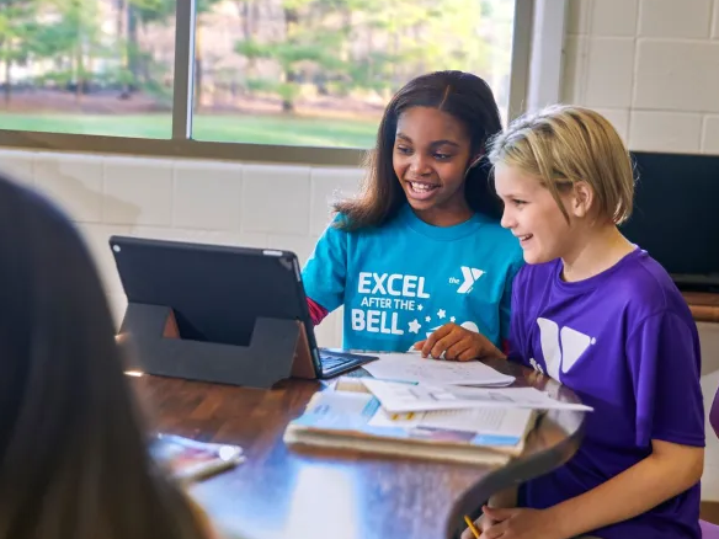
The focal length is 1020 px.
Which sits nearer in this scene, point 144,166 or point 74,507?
point 74,507

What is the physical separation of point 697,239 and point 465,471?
1583mm

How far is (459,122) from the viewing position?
2026 millimetres

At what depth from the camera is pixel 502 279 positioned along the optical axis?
2.00 m

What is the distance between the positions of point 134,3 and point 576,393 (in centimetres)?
218

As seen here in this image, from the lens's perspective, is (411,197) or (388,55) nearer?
(411,197)

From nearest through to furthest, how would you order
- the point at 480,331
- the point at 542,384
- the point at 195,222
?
the point at 542,384, the point at 480,331, the point at 195,222

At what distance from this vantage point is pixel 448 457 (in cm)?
126

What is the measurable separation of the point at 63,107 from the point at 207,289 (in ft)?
6.33

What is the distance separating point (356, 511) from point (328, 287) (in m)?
1.02

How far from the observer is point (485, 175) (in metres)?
2.05

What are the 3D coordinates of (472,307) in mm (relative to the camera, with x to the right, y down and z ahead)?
(222, 74, 2004)

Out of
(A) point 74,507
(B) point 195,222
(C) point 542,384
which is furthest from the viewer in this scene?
(B) point 195,222

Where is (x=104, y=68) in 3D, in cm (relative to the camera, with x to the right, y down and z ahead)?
(-81, -64, 326)

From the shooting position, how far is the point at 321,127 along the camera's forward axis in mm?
3165

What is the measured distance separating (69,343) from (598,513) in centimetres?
108

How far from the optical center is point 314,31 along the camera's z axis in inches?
124

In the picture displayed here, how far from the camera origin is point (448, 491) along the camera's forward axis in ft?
3.80

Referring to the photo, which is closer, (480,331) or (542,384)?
(542,384)

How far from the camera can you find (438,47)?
3.11 metres

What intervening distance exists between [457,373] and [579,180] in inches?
14.3

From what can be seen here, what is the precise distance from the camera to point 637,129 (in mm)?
2828

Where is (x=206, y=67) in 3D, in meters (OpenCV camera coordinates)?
(-0.48, -0.63, 3.18)
